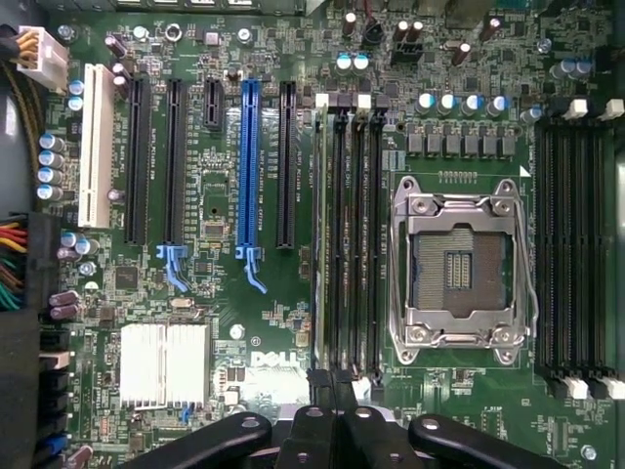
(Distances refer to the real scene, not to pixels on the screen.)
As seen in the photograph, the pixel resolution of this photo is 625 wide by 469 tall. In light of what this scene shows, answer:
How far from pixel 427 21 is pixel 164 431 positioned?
27.4 centimetres

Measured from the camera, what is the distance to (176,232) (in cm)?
21.0

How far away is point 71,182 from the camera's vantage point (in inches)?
8.35

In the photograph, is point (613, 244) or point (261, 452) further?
point (613, 244)

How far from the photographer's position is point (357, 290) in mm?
211

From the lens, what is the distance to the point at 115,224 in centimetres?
21.2

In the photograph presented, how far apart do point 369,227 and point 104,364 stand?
0.17m

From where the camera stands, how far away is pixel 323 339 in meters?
0.21

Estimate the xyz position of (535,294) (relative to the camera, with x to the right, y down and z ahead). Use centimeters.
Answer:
(12.3, 3.1, 21.0)

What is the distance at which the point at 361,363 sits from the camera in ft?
0.69

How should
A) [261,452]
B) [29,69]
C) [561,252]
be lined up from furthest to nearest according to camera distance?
1. [561,252]
2. [29,69]
3. [261,452]

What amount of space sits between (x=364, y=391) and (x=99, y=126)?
7.82 inches

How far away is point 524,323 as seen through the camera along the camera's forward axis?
0.692ft

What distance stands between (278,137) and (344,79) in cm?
5.0

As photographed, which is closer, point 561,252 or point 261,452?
point 261,452

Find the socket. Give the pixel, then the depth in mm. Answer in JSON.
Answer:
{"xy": [459, 264], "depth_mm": 212}

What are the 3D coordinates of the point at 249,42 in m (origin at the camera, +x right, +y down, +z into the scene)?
(-0.035, -0.112, 0.217)

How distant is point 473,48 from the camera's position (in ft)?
0.72

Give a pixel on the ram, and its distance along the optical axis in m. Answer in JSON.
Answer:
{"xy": [320, 234], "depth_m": 0.212}
